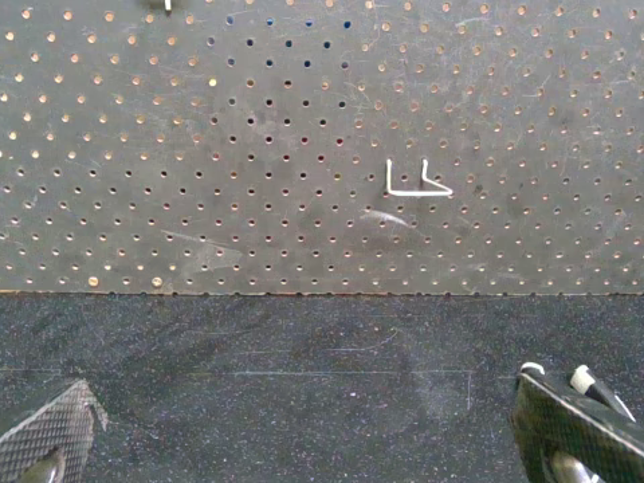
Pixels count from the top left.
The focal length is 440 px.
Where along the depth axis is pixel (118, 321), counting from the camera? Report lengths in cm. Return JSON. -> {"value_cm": 32.2}
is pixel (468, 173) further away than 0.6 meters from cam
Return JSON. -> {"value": false}
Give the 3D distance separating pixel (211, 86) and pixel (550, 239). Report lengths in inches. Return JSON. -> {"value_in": 11.6}
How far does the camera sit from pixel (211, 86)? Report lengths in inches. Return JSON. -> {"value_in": 11.6}
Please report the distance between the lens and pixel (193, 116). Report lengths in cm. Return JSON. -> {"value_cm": 30.0}
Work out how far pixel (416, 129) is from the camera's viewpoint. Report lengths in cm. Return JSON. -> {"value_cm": 32.2}
